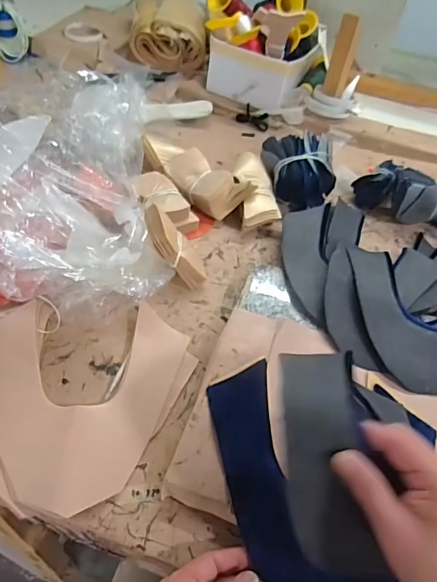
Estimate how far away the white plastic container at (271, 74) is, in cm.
86.4
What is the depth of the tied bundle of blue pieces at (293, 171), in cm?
67.6
